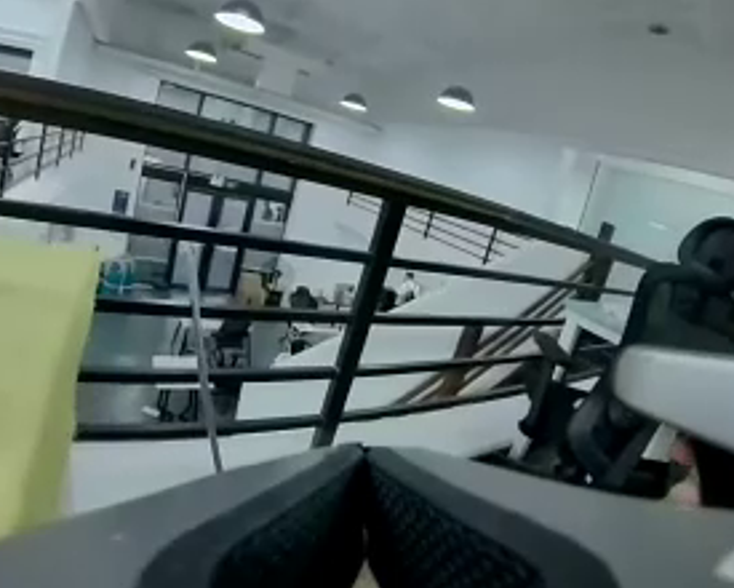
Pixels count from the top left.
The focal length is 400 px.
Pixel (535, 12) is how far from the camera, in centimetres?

Approx. 325.9 centimetres.

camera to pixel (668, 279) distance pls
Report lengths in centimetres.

Approx. 89.8 centimetres.

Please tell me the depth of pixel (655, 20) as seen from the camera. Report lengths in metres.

Approx. 2.571 metres.

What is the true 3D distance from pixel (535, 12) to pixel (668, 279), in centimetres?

Approx. 370.5 centimetres.

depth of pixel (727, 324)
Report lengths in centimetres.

Approx. 82.4 centimetres.

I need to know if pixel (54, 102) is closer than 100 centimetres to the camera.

Yes.

